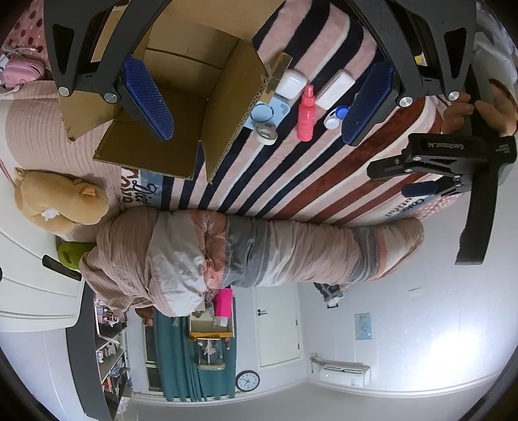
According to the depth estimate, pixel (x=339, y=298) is 7.5 feet from the camera.
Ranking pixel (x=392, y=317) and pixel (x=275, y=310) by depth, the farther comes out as pixel (x=275, y=310).
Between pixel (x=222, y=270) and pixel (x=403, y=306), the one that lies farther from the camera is pixel (x=403, y=306).
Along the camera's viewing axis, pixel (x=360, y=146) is 1.4 feet out.
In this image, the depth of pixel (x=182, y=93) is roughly 0.9 feet.
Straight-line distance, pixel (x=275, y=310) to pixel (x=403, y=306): 6.9 feet.
